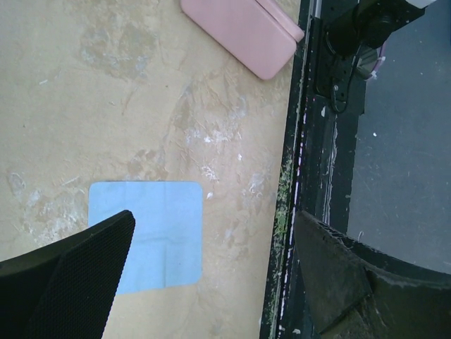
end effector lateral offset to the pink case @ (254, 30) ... right: 0.045 m
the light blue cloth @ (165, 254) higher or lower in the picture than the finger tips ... lower
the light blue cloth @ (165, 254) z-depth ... 0.351 m
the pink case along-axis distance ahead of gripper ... 0.313 m
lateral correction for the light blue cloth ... left: 0.073 m
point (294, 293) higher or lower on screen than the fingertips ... lower
